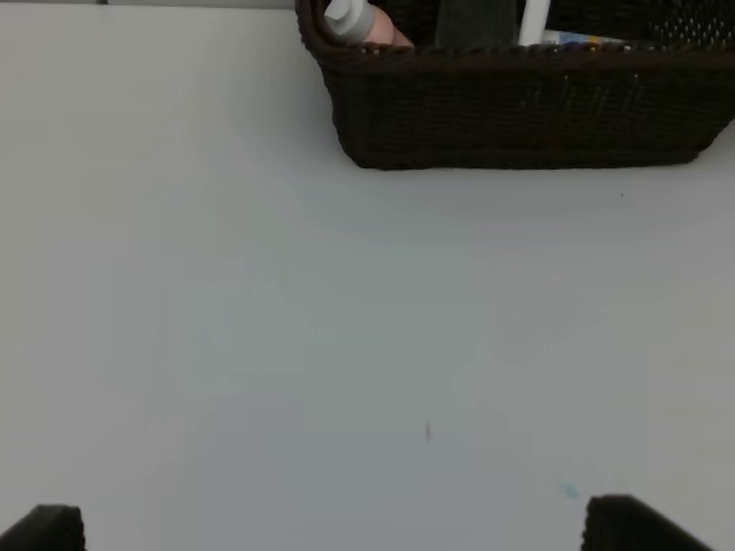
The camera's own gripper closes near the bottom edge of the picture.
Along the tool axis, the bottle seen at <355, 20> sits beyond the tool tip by 344 mm.
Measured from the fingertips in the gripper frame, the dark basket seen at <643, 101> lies 180 mm to the right, 13 mm up and 359 mm forward.
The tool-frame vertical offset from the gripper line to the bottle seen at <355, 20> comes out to 55 mm up.
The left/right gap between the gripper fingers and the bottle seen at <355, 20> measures 21 mm to the right.
